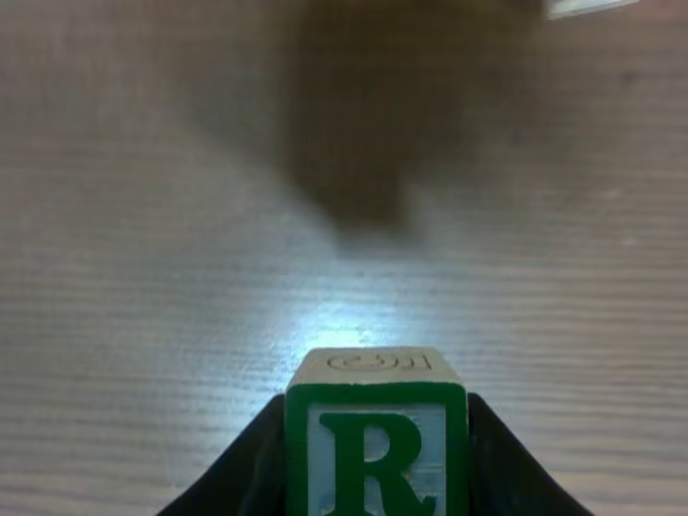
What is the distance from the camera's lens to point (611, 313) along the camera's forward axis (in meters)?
0.16

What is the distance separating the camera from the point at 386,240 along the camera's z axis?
15.1cm

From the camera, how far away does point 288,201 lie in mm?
148

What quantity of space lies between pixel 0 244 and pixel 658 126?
0.21m

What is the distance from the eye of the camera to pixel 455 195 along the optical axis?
0.15m

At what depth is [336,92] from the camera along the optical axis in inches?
5.51

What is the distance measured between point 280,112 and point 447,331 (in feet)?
0.30

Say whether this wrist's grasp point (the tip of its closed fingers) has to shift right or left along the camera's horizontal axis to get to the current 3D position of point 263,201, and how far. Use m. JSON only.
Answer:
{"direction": "left", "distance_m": 0.029}

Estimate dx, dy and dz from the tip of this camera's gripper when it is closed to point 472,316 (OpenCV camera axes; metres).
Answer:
(0.040, -0.014, 0.063)

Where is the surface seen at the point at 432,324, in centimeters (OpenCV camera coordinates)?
(3.0, 2.3, 15.9)

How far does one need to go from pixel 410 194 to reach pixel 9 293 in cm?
13.4

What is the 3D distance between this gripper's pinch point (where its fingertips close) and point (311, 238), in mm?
71

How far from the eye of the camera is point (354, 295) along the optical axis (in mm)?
156

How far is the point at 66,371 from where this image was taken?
0.536 ft

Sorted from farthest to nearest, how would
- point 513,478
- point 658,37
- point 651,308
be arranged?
1. point 651,308
2. point 658,37
3. point 513,478

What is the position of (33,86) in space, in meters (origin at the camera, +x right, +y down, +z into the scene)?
(-0.091, -0.050, 0.140)

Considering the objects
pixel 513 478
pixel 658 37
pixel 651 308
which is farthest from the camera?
pixel 651 308

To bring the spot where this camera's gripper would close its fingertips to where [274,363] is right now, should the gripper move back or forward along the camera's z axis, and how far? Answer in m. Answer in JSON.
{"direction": "forward", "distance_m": 0.067}

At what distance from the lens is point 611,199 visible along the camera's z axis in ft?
0.48

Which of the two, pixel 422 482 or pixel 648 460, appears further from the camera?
pixel 648 460

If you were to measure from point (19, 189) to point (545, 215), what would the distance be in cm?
16.6

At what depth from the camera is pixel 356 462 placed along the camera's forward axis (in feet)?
0.25

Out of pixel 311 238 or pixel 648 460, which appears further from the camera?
pixel 648 460

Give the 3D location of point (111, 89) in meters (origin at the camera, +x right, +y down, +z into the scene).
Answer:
(-0.069, -0.050, 0.140)

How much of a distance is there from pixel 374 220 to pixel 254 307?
0.163 ft

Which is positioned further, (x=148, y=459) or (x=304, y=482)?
(x=148, y=459)

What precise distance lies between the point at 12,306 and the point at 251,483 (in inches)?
5.34
